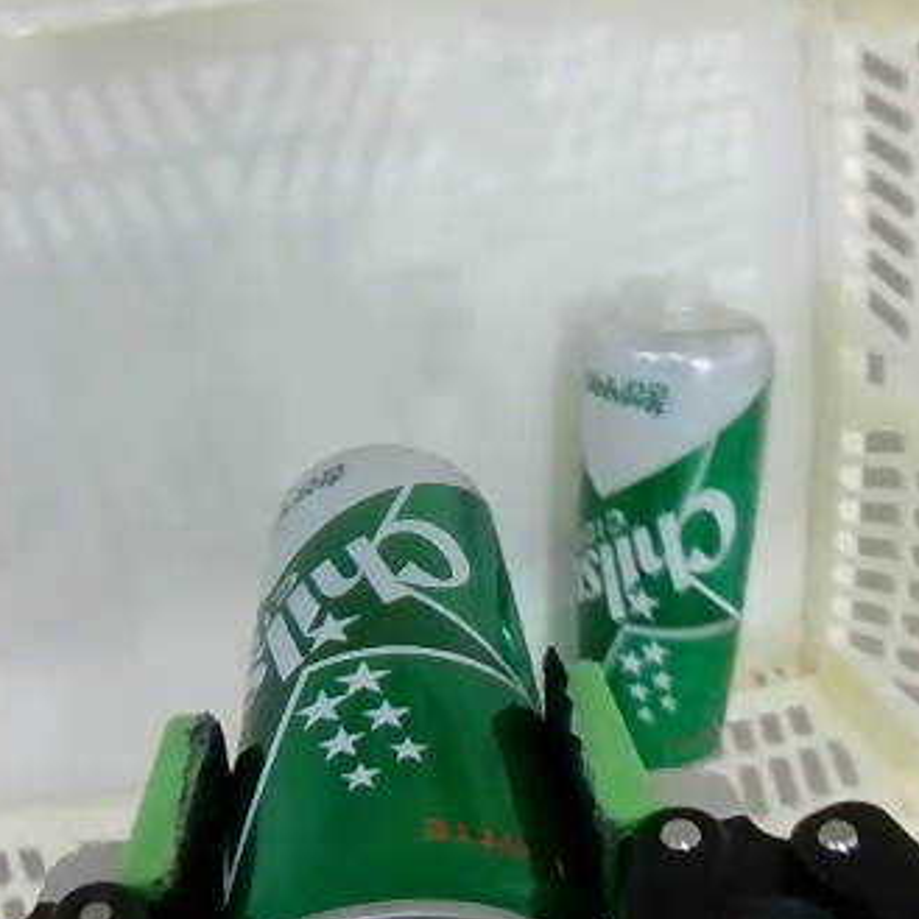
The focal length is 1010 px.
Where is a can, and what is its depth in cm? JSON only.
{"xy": [680, 372], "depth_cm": 25.0}
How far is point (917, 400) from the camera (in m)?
0.258
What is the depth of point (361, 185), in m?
0.267
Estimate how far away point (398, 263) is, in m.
0.276
